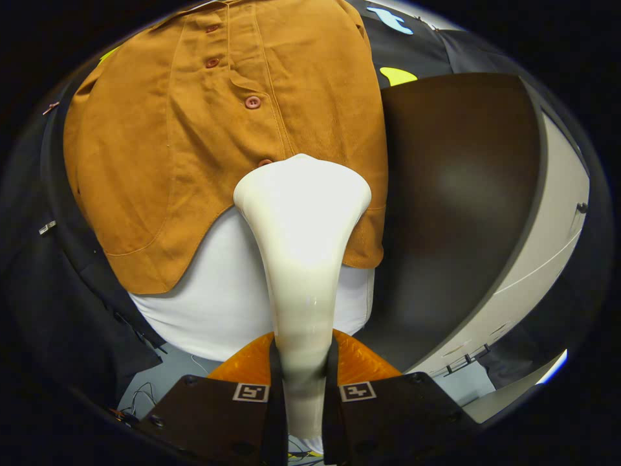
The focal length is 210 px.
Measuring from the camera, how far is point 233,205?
18.9 cm

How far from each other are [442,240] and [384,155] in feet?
0.354

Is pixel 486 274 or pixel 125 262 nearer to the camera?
pixel 486 274

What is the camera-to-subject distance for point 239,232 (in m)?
0.199

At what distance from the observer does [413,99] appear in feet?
0.412

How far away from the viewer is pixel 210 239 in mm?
195

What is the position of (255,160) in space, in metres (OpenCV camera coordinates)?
(-0.048, -0.075, 0.176)

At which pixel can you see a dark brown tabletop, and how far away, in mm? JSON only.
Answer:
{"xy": [456, 207], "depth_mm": 133}

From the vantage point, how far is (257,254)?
0.208m

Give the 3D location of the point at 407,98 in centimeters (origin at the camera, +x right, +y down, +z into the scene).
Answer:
(8.3, -13.3, 13.0)

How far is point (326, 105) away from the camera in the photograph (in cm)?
16.5

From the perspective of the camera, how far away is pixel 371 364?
0.087 metres

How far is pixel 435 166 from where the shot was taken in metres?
0.140

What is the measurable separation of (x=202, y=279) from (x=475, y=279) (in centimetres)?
26.5

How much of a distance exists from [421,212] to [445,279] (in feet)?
0.247

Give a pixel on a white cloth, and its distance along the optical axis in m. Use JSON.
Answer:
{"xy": [217, 304], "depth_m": 0.221}

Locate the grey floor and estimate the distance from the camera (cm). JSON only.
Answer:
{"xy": [165, 375], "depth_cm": 68.3}

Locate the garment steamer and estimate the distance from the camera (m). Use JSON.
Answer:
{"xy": [301, 259], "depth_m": 0.114}

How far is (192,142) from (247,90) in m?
0.076

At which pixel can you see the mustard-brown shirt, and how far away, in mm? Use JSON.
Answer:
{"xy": [197, 142], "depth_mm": 158}

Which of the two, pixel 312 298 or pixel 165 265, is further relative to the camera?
pixel 165 265

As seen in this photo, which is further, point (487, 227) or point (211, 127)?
point (211, 127)
